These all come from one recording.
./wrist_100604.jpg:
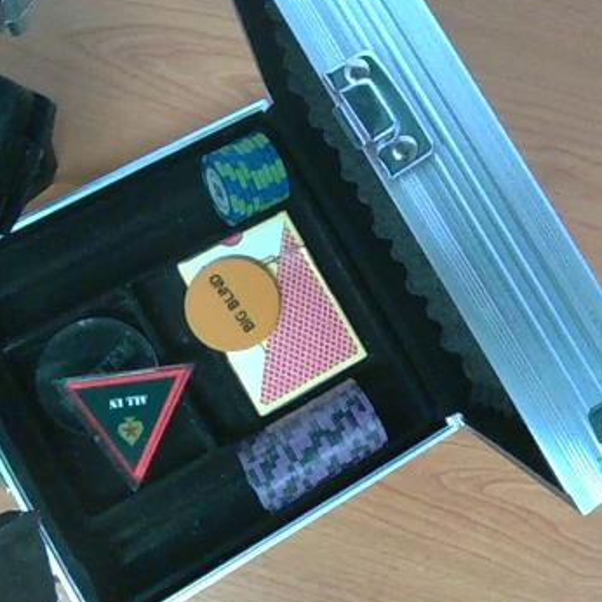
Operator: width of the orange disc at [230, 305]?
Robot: 4.9 cm.
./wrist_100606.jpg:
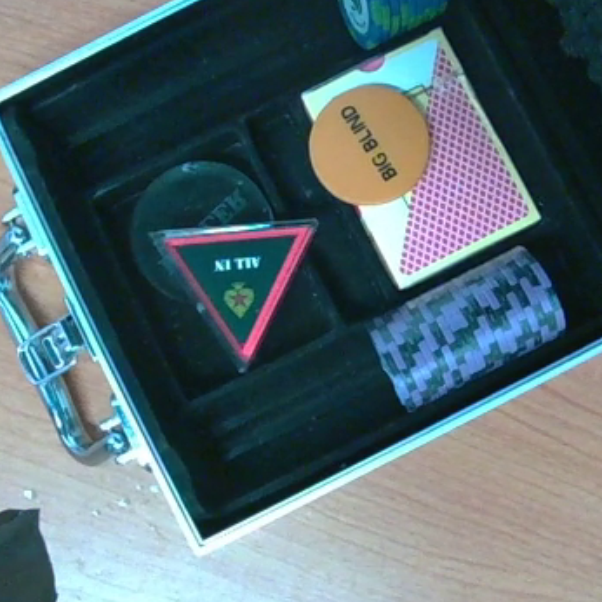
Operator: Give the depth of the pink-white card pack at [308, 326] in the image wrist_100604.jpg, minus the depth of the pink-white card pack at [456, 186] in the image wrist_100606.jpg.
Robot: 8.5 cm.
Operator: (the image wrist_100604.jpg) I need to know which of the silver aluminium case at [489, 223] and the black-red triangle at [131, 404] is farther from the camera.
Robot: The black-red triangle.
